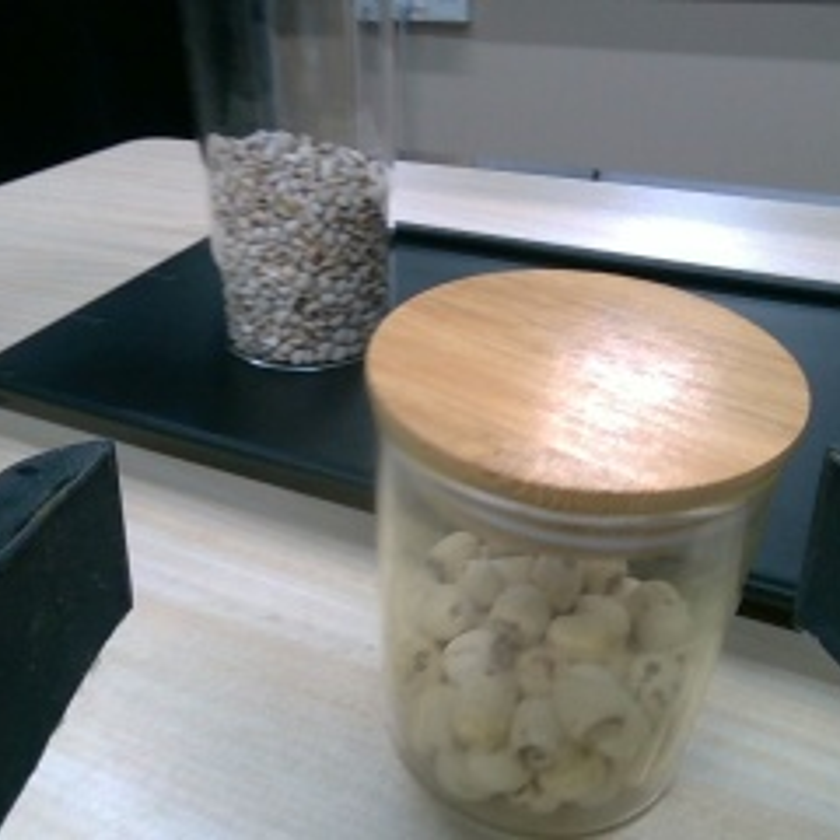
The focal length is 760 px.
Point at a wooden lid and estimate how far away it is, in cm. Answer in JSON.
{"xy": [589, 379], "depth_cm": 13.0}
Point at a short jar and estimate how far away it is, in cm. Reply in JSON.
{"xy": [586, 540], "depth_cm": 11.1}
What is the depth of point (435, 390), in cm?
12.8
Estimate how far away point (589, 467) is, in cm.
11.0
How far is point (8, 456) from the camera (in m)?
0.251
